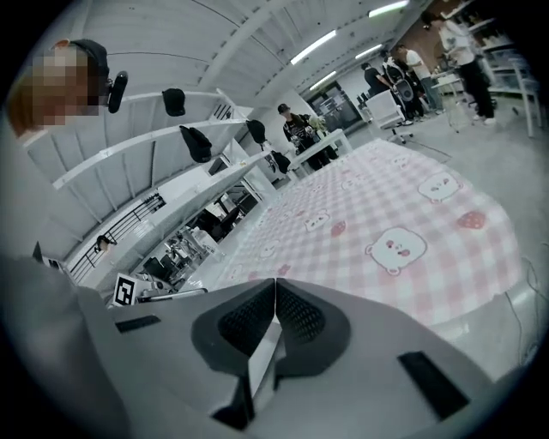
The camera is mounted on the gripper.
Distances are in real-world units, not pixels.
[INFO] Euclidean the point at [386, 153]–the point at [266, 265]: 21.3 inches.
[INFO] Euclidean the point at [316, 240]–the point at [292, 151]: 178.6 inches.
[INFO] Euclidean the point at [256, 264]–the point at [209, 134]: 44.6 inches.
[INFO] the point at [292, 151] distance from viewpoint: 162.5 inches.
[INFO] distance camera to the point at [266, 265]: 13.8 inches.
